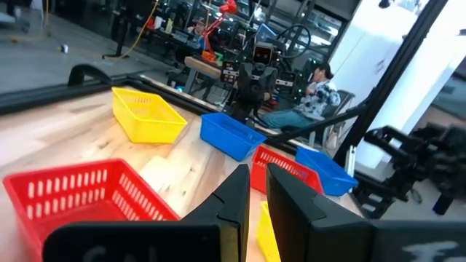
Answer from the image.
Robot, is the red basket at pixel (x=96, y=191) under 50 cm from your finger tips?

yes

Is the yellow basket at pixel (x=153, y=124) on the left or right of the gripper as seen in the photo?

left

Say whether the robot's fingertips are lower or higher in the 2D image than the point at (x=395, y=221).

higher

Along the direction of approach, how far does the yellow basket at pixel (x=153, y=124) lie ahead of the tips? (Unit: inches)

12.9 in

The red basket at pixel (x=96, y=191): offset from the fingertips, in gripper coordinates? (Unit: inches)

left 7.1 in, down 4.3 in and forward 5.8 in

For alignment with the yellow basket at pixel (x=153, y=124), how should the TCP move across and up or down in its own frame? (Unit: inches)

left 6.5 in and down 3.2 in

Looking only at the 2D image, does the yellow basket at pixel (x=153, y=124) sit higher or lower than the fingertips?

higher

